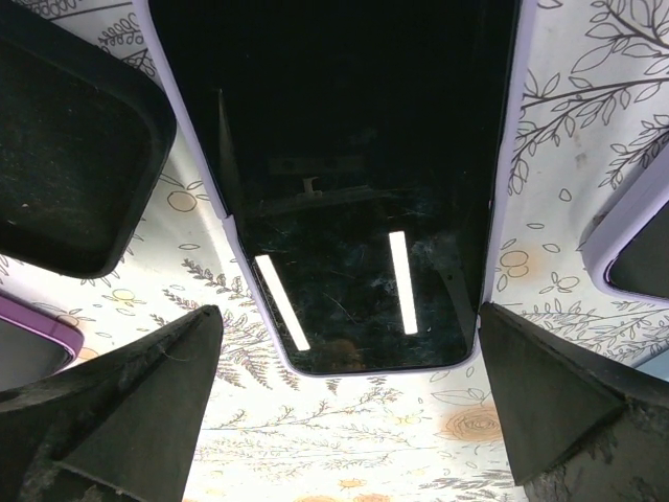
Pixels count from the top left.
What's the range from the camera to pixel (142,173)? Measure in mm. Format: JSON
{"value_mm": 120}
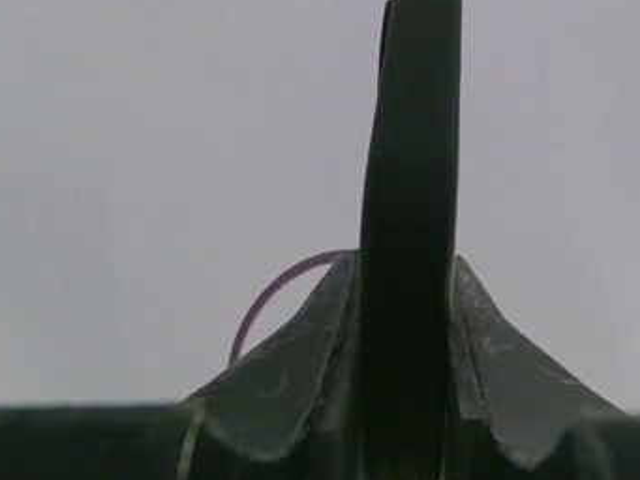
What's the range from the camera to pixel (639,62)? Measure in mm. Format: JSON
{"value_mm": 796}
